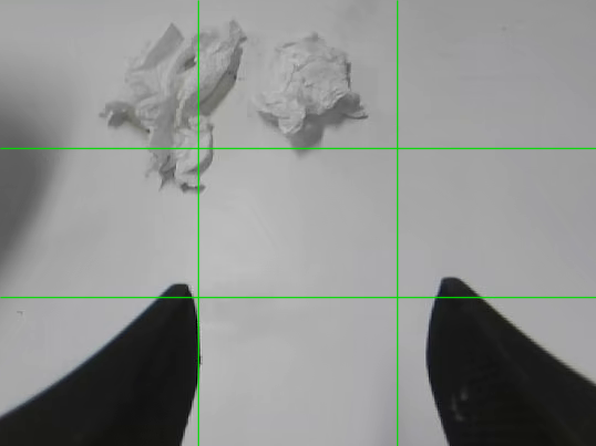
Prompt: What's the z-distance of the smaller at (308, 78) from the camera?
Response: Approx. 32.9 centimetres

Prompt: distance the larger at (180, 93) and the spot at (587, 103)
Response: Approx. 25.5 centimetres

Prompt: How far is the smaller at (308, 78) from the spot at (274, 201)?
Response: Approx. 7.8 centimetres

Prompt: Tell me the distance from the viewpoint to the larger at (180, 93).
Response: Approx. 34.2 centimetres

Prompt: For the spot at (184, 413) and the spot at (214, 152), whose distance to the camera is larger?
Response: The spot at (214, 152)

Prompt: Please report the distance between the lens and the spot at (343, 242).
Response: Approx. 31.8 centimetres

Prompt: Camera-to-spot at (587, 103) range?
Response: Approx. 33.4 centimetres

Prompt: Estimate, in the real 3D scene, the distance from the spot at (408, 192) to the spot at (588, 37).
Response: Approx. 16.4 centimetres

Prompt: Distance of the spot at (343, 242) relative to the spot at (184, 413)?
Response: Approx. 21.5 centimetres

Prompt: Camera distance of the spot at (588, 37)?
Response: Approx. 35.0 centimetres

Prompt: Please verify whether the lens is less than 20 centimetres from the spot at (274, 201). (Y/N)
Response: N

